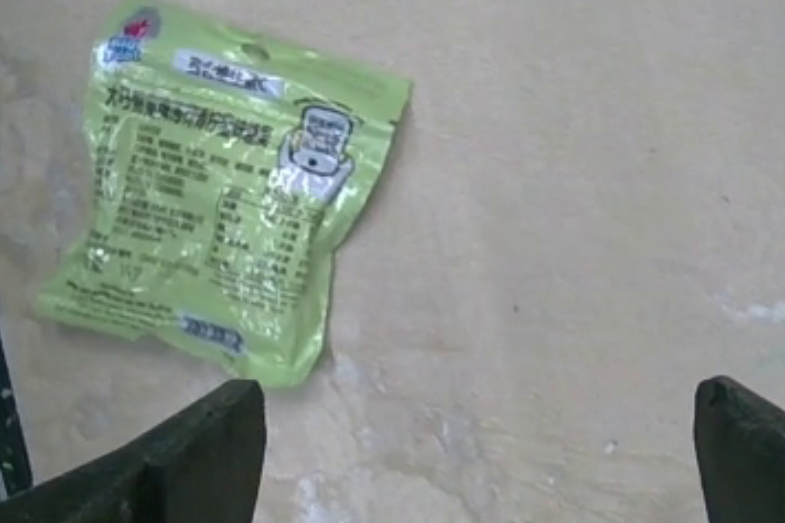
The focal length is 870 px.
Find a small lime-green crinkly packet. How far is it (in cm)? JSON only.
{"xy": [237, 142], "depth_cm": 24.9}
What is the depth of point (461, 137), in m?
0.26
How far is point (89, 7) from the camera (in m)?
0.26
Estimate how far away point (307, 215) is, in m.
0.25
